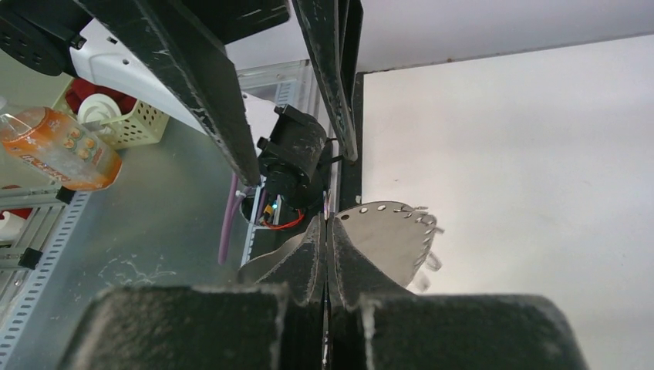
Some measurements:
Taking the point at (87,304) as the reference, how far behind it is the point at (313,77) in depth? Tell me briefly.
=> Around 145 millimeters, I think.
which of the point at (405,334) and the point at (30,350) does the camera see from farther away
Tell me briefly.
=> The point at (30,350) is deeper.
Which is at less depth: the point at (514,223) or the point at (227,83)? Tell me briefly.
=> Should be the point at (227,83).
